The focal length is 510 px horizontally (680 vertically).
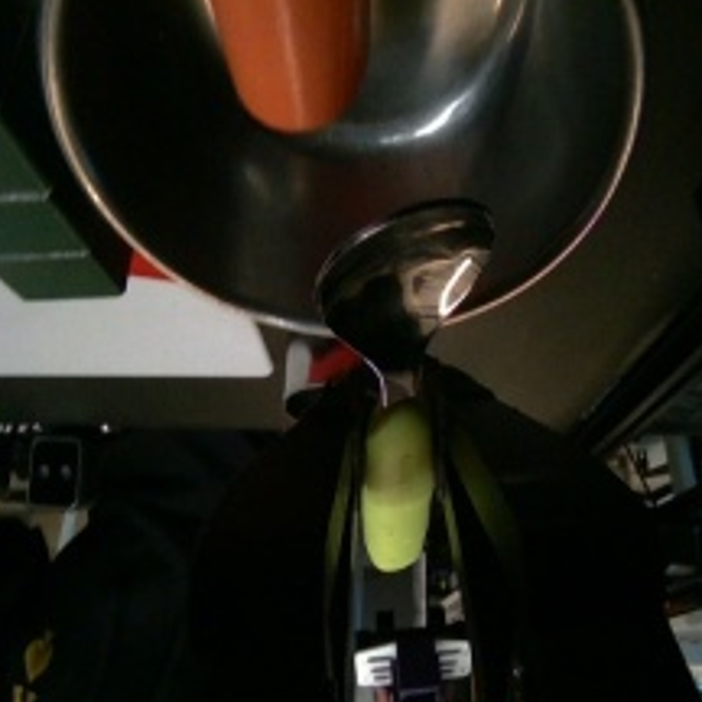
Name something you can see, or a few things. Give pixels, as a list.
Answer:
- bowl (554,141)
- spoon (394,492)

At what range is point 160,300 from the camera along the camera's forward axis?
0.815ft

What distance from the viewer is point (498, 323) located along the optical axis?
0.839 feet

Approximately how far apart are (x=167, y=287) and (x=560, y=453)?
0.20m

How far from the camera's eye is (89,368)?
0.32 meters

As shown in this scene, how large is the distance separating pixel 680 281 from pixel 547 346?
70mm

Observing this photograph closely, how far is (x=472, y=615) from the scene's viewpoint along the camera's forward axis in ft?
0.35

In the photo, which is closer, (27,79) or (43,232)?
(27,79)

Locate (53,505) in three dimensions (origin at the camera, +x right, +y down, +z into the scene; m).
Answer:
(-0.232, 0.090, 0.408)

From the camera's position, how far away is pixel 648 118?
15.3cm

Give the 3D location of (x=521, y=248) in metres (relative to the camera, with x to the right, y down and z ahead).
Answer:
(0.046, -0.021, 0.136)

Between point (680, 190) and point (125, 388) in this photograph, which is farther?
point (125, 388)

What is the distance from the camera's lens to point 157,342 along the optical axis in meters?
0.29

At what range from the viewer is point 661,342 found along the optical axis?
0.25m

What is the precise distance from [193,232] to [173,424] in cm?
28.4

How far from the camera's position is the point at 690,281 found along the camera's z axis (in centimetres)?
21.6

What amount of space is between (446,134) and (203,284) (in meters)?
0.08

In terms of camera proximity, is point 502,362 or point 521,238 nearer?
point 521,238
